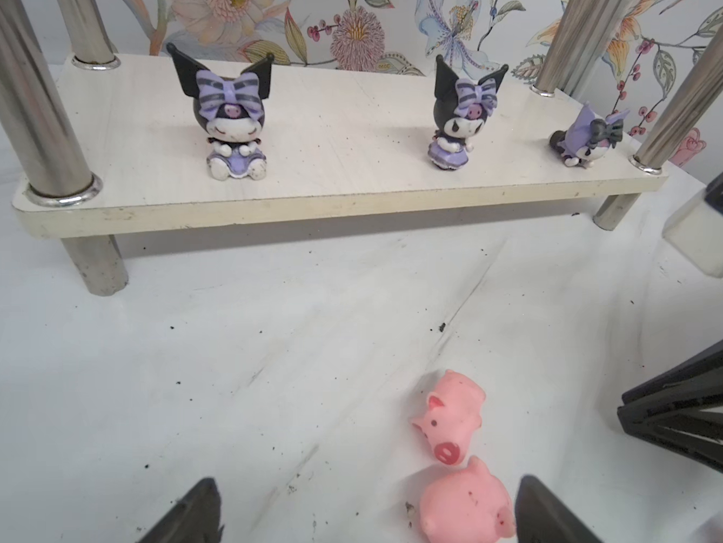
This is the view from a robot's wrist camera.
Question: Facing the camera, which way do I nudge the purple figurine seen at (592,134) so it gets nearer the purple-white figurine seen at (228,99), my left or right?
Answer: Right.

Question: If I nudge the purple-white figurine seen at (228,99) away from the purple figurine seen at (592,134), which way does it travel in the photo, right or left?
Answer: Left.

Question: Suppose a depth-based mist overlay is applied to the picture. Which of the purple-white figurine seen at (228,99) or the purple figurine seen at (592,134) would be hidden less by the mist?
Answer: The purple-white figurine.

